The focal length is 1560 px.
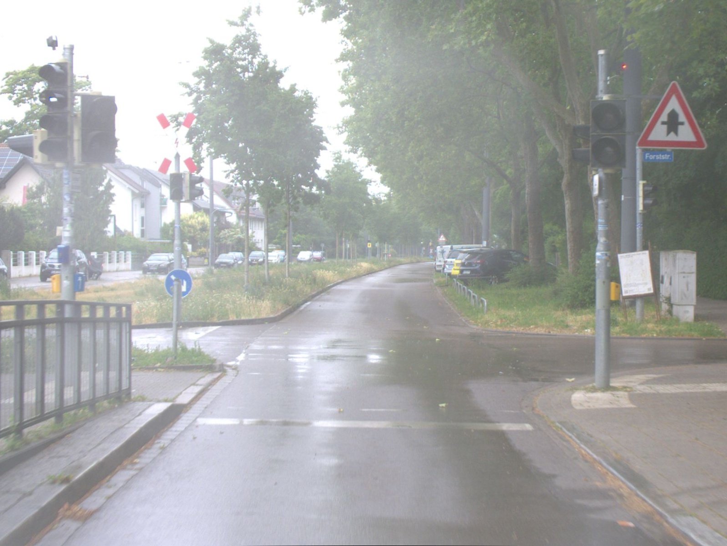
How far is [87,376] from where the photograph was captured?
12.6m

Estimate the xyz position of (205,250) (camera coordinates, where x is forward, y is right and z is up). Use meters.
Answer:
(31.90, -3.24, 0.47)

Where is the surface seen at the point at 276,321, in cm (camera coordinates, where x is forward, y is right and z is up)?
(3183, -179, -98)

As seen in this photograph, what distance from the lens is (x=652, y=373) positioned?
18.8m

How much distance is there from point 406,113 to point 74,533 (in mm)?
49377

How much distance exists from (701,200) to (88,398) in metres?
31.0

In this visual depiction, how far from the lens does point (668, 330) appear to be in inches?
1173

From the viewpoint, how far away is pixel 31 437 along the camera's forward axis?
34.0 ft

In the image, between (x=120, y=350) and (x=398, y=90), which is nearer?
(x=120, y=350)

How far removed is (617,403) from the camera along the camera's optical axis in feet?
50.7

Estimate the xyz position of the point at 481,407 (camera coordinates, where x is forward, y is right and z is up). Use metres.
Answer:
(15.18, 1.15, -1.30)

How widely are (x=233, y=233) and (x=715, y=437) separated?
20248mm

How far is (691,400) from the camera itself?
1567cm

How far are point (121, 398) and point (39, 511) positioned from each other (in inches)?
234

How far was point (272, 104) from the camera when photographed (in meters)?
37.5

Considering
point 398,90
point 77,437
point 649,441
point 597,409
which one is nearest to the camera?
point 77,437

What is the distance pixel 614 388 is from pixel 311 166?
27.8 meters

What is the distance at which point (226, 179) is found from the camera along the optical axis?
31754 millimetres

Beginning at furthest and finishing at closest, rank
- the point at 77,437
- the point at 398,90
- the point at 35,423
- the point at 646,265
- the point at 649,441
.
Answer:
the point at 398,90 > the point at 646,265 > the point at 649,441 > the point at 77,437 > the point at 35,423

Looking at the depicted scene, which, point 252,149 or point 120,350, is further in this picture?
point 252,149

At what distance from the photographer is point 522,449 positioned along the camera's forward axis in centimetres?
1210

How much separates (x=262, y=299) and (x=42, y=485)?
2532cm

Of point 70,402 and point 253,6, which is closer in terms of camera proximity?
point 70,402
